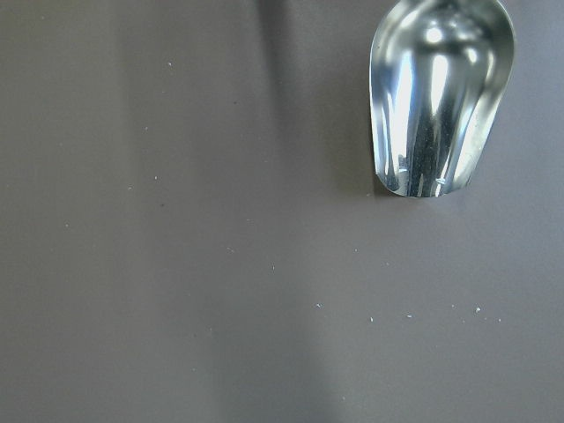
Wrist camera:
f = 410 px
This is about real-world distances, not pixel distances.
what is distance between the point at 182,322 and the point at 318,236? 13.1 cm
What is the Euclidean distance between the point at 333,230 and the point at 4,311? 28.9 cm
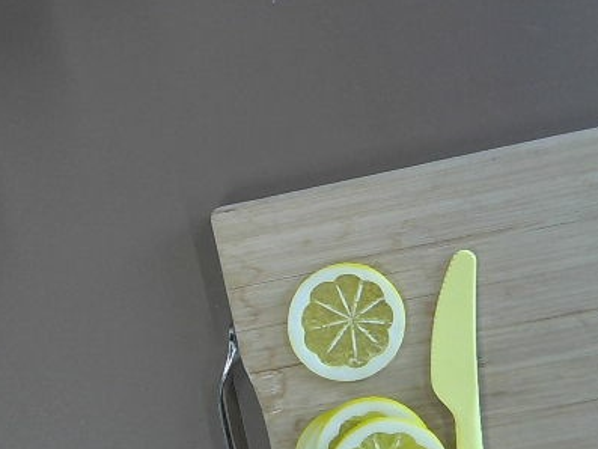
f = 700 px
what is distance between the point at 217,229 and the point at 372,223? 7.7 cm
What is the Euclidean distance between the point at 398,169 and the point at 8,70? 20.7 cm
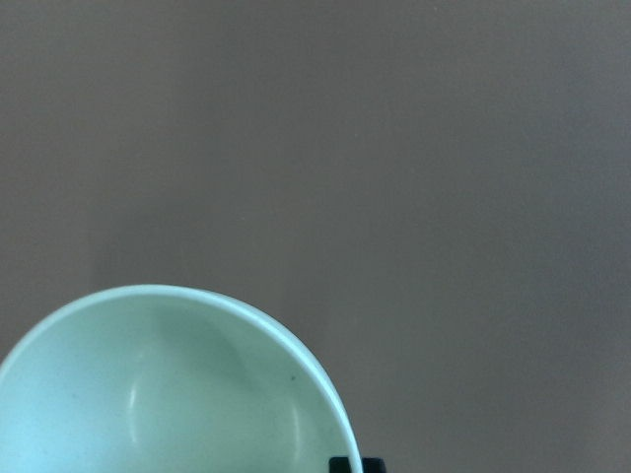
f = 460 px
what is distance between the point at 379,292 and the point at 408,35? 12.0 cm
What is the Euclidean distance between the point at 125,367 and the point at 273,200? 10.1 cm
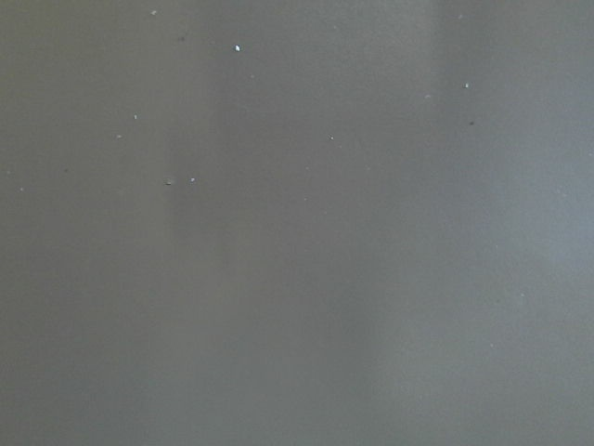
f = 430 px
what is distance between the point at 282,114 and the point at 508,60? 14.1 cm
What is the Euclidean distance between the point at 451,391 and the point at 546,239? 11.0 cm
